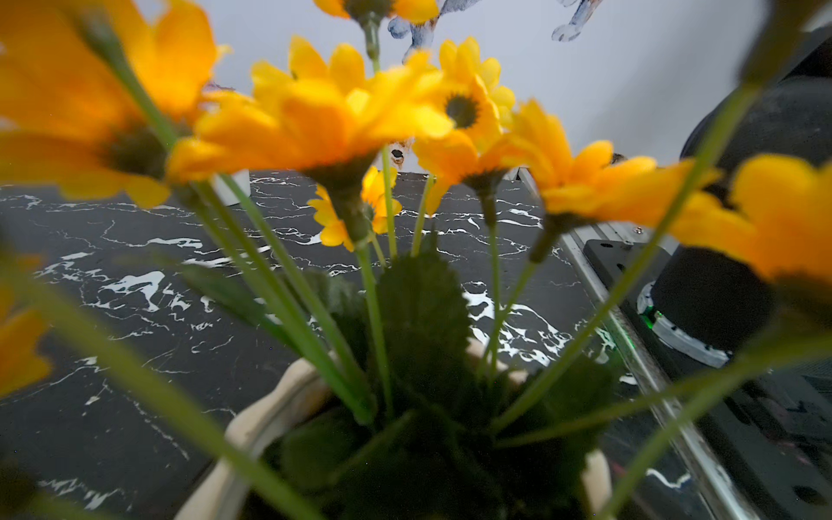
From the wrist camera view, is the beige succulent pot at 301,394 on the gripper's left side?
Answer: yes
